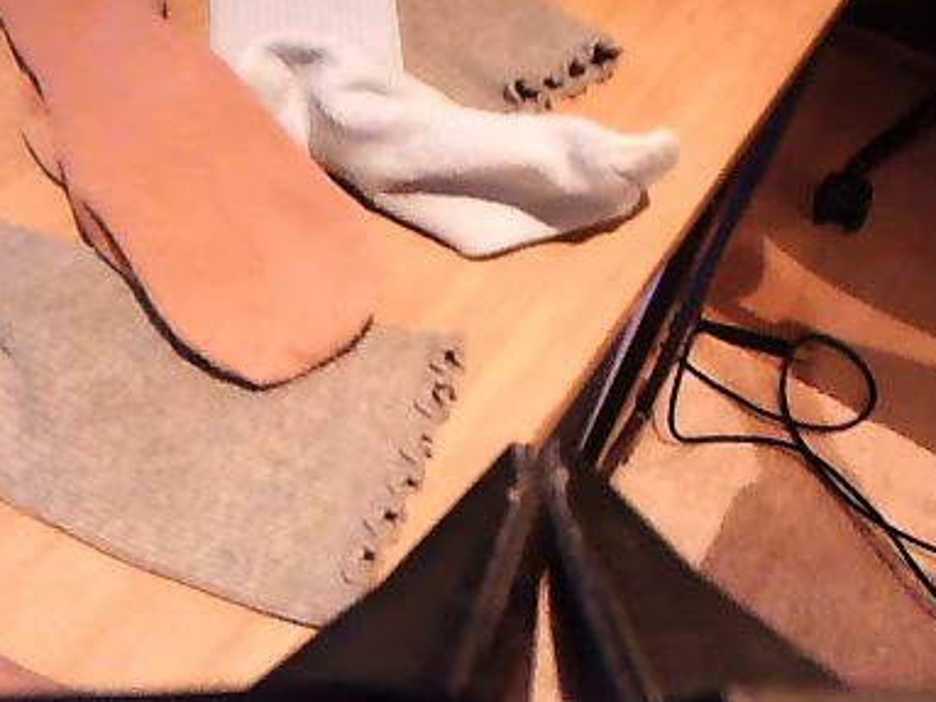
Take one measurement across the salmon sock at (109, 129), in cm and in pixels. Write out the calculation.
True size ≈ 5.7 cm
Edges: (51, 170), (214, 58)
Size in pixels = √((214 - 51)² + (170 - 58)²) = 198 px
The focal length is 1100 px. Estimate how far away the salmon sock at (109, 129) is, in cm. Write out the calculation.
Distance = focal length · true size / size in pixels = 1100 · 5.7 / 198 = 31.7 cm
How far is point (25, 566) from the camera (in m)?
0.261
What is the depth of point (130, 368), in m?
0.297
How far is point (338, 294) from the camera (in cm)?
30.9
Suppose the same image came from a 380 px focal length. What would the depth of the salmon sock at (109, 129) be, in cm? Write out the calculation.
Distance = focal length · true size / size in pixels = 380 · 5.7 / 198 = 10.9 cm
